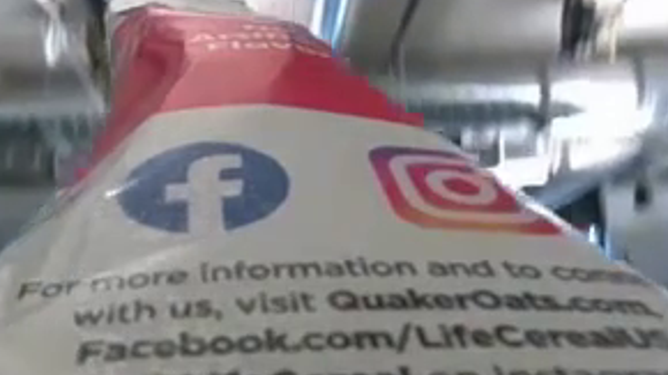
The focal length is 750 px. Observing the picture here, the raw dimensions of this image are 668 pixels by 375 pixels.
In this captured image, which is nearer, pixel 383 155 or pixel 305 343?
pixel 305 343

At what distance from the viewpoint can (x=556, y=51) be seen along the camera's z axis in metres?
4.111

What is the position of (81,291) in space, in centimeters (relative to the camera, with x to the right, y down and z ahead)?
(-2.5, 1.0, 7.0)

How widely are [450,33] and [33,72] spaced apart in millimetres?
2419

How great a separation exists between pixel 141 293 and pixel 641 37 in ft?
13.570

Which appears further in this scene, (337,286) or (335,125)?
(335,125)

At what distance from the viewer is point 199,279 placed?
0.071m

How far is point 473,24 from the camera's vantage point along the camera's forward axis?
382.2cm

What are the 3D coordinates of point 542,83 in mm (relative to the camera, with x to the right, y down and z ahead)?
(1099, -559, 4253)

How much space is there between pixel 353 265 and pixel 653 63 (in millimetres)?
4251

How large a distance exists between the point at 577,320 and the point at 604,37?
3961mm

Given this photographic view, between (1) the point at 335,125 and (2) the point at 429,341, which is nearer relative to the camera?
(2) the point at 429,341

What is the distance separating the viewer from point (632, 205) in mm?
5045

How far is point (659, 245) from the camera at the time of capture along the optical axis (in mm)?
5003

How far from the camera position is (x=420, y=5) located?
3.642 metres

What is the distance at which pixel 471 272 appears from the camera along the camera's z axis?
7.6cm

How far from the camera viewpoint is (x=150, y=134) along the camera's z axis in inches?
3.63

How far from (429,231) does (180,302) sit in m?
0.028

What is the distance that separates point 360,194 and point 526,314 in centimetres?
2.2

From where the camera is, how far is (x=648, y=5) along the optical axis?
355.7 centimetres

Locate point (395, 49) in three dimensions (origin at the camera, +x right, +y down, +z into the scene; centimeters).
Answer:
(30.8, -74.3, 412.0)
